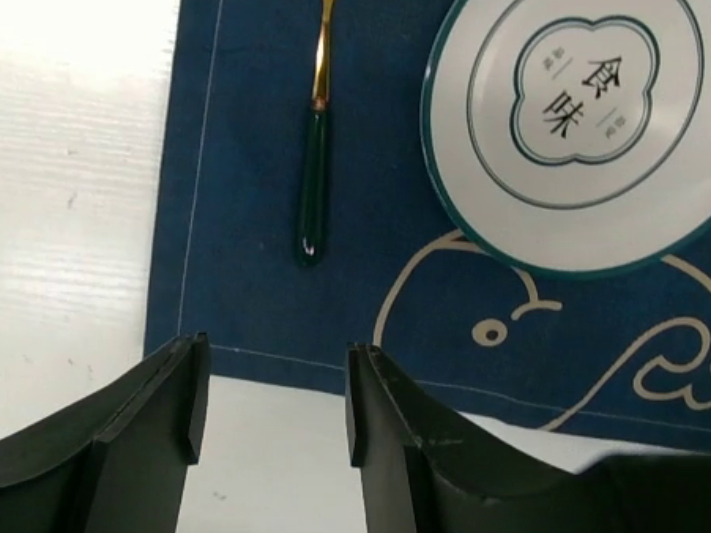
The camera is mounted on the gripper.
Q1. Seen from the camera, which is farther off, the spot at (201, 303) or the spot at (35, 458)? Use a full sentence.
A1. Measured from the camera, the farther of the spot at (201, 303) and the spot at (35, 458) is the spot at (201, 303).

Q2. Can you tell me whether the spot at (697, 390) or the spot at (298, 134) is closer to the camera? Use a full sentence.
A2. Of the spot at (697, 390) and the spot at (298, 134), the lower depth value goes to the spot at (298, 134).

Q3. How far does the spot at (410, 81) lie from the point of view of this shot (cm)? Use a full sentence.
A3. The camera depth at the spot at (410, 81) is 31.0 cm.

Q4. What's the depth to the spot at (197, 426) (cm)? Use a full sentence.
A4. The spot at (197, 426) lies at roughly 14.7 cm from the camera.

